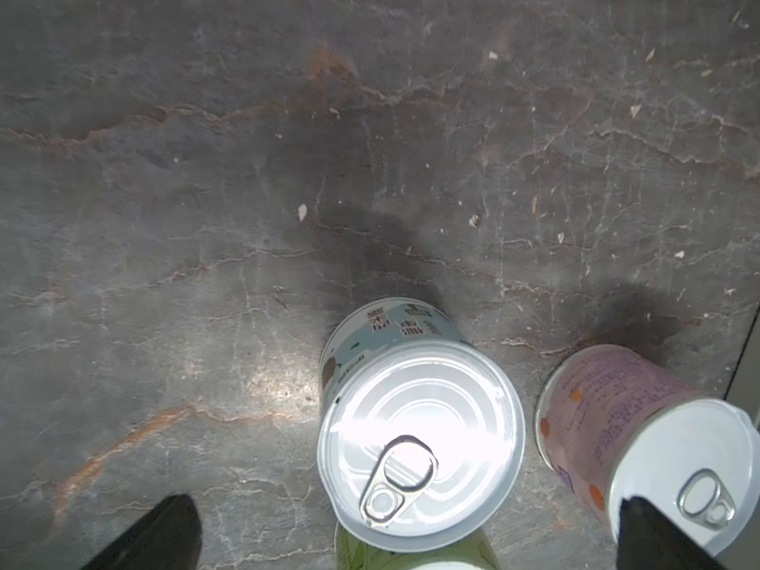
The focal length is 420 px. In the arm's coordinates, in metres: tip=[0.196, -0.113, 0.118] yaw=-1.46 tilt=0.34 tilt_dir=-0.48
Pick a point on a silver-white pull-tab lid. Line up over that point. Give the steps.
Silver-white pull-tab lid: pixel (404, 474)
Spot straight below the gripper: (368, 413)
Gap right in the picture ~ 0.012 m
Gap up in the picture ~ -0.025 m
Picture right, in the arm's axes = (cos(yaw), sin(yaw)) = (cos(-1.46), sin(-1.46)) = (0.111, -0.994)
Picture up, in the arm's axes = (-sin(yaw), cos(yaw)) = (0.994, 0.111)
Move = gap right * picture right + gap up * picture up = 0.012 * (0.111, -0.994) + (-0.025) * (0.994, 0.111) = (-0.024, -0.015) m
Goal = tip + move = (0.196, -0.113) + (-0.024, -0.015) = (0.172, -0.128) m
Distance to move = sqrt((-0.024)**2 + (-0.015)**2) = 0.028 m
Lined up to begin with (within 0.02 m)? 0.028 >= 0.02, so no
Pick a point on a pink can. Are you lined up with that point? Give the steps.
Pink can: pixel (631, 434)
Spot straight below the gripper: (368, 413)
Gap right in the picture ~ 0.104 m
Gap up in the picture ~ -0.020 m
Picture right, in the arm's axes = (cos(yaw), sin(yaw)) = (cos(-1.46), sin(-1.46)) = (0.111, -0.994)
Picture up, in the arm's axes = (-sin(yaw), cos(yaw)) = (0.994, 0.111)
Move = gap right * picture right + gap up * picture up = 0.104 * (0.111, -0.994) + (-0.020) * (0.994, 0.111) = (-0.008, -0.106) m
Goal = tip + move = (0.196, -0.113) + (-0.008, -0.106) = (0.188, -0.219) m
Distance to move = sqrt((-0.008)**2 + (-0.106)**2) = 0.106 m
Lined up (within 0.02 m)? 0.106 >= 0.02, so no
